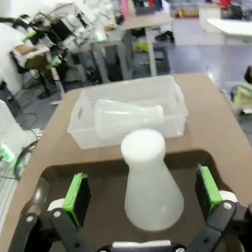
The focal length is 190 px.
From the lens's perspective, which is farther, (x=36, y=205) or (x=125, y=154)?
(x=36, y=205)

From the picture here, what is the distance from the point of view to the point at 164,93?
576mm

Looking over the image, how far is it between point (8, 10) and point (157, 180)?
70.3cm

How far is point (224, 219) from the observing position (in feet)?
0.250

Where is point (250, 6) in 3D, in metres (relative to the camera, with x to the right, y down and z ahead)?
(3.987, -3.973, 4.371)

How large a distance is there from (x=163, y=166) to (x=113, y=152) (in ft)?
0.820

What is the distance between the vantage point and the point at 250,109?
1.566m

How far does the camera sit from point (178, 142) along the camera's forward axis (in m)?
0.444

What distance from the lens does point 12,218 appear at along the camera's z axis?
35.4 centimetres

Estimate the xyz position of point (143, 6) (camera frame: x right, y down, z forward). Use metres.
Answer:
(0.238, -1.810, 2.496)

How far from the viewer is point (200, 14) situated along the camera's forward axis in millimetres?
4532

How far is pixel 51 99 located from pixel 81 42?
106.6 cm

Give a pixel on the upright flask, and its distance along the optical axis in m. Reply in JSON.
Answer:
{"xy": [151, 189], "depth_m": 0.229}

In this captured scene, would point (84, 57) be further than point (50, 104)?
No

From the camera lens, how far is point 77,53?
7.202 feet

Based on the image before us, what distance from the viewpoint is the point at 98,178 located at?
0.401 meters

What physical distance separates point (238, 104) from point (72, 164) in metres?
1.699

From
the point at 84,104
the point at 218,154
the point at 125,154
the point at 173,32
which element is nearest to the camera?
the point at 125,154
